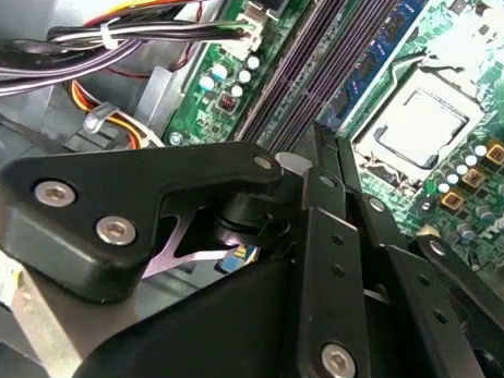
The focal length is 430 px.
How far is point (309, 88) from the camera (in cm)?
22.6
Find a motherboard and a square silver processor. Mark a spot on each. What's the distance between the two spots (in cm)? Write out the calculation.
Motherboard: pixel (468, 50), depth: about 21.3 cm
Square silver processor: pixel (429, 118), depth: about 22.8 cm
Offset across the image: about 3.5 cm
Depth offset = 22.8 - 21.3 = 1.5 cm
Distance = sqrt(offset across the image^2 + depth offset^2) = sqrt(3.5^2 + 1.5^2) = 3.8 cm
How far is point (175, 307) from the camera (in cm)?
7.1
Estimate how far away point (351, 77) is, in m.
0.22
